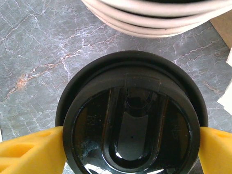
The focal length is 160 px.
Fingertips to the takeout coffee at pixel (x=131, y=113): how far? Answer in a sentence.
=> The gap from the gripper tips to the takeout coffee at pixel (x=131, y=113) is around 0.6 in.
